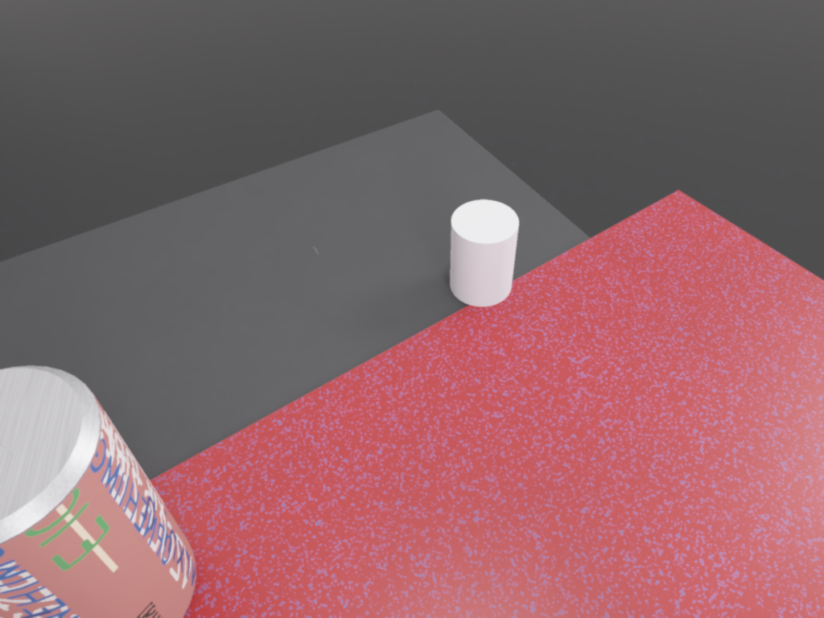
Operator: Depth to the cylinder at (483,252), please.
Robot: 14.5 inches
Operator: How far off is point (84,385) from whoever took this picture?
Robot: 8.7 inches
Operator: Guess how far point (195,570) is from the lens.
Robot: 11.6 inches
